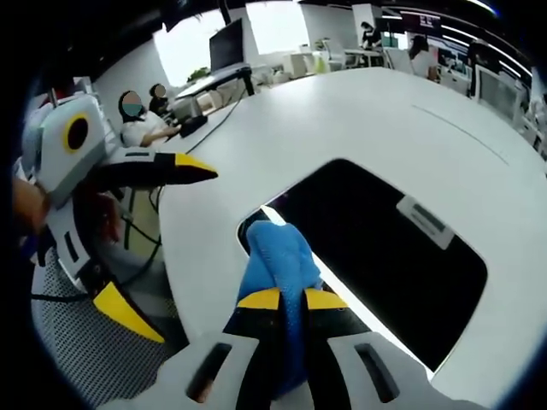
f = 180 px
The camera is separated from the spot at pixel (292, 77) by 3531 millimeters.
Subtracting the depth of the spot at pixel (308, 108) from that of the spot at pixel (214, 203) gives -132 millimeters.
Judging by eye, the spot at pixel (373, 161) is 208 millimeters from the camera.
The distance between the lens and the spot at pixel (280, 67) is 3657 millimeters.
